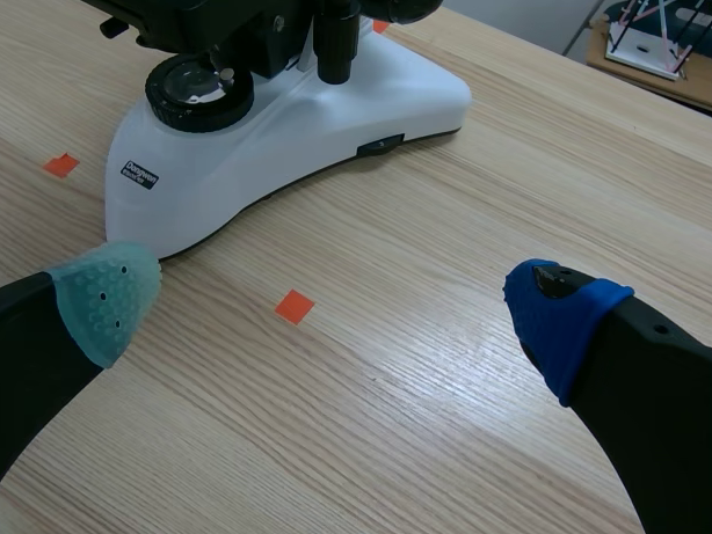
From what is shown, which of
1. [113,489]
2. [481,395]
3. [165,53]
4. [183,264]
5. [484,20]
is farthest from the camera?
[484,20]

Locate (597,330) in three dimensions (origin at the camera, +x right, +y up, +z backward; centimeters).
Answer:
(4.7, -1.2, -8.7)

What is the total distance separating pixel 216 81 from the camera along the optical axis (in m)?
0.278

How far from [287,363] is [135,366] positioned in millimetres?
91

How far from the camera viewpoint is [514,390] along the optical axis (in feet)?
0.942

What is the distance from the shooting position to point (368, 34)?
36.5 cm

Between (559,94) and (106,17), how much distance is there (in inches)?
17.68

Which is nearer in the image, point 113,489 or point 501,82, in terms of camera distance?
point 113,489

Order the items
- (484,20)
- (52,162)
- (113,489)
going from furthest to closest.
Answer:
(484,20)
(52,162)
(113,489)

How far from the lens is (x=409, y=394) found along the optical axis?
0.919 feet

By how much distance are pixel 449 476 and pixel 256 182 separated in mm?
222

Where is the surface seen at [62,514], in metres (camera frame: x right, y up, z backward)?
(-0.152, -0.128, -0.235)

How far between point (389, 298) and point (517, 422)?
0.113 m

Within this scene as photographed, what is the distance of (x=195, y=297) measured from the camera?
0.987 ft

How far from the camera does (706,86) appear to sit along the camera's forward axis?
93.5 centimetres

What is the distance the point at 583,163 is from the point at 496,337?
19.8 centimetres

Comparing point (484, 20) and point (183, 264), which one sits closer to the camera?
point (183, 264)

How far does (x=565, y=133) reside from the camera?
0.414 meters

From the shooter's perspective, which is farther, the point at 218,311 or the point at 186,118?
the point at 218,311

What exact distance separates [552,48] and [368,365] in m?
1.461

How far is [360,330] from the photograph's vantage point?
0.299 meters

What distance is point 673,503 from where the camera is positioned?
0.230 feet

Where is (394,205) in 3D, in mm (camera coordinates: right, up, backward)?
(30, 48, -355)
